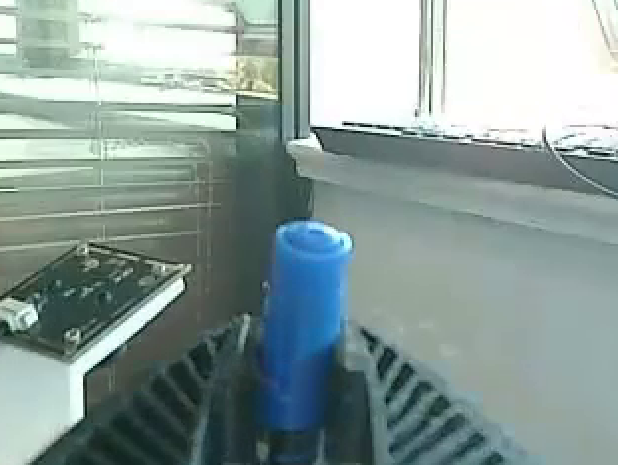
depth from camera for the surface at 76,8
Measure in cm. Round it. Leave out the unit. 70
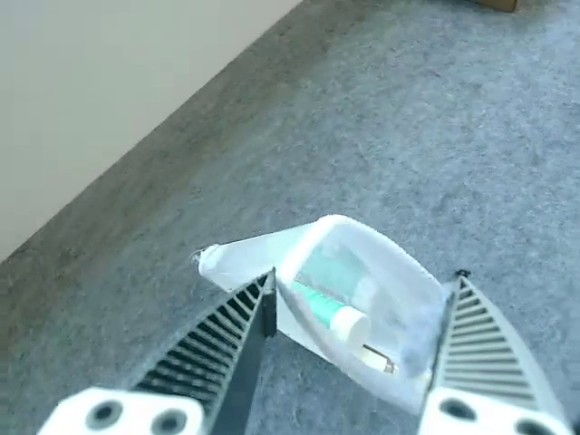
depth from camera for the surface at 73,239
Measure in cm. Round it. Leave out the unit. 45
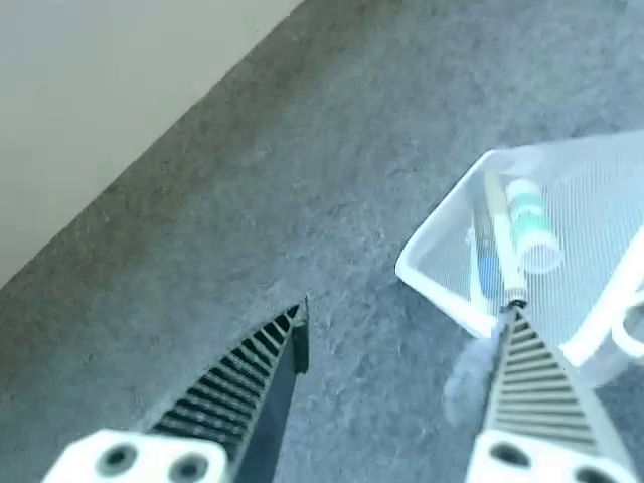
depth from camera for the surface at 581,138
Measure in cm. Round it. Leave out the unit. 35
